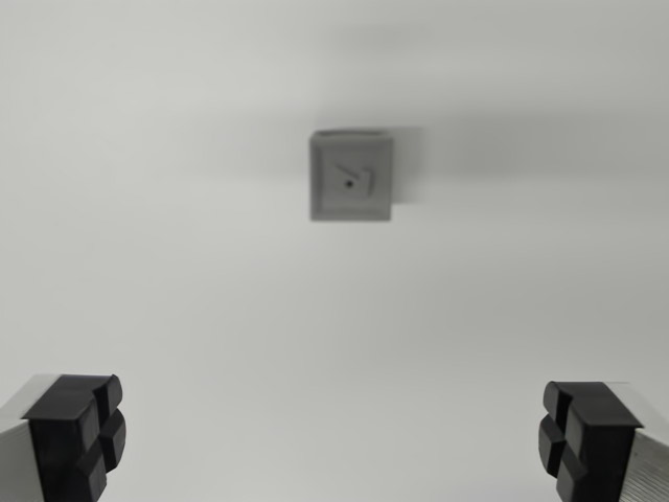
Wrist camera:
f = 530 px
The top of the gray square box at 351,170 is 2in above the work surface.
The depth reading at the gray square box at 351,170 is 14in.
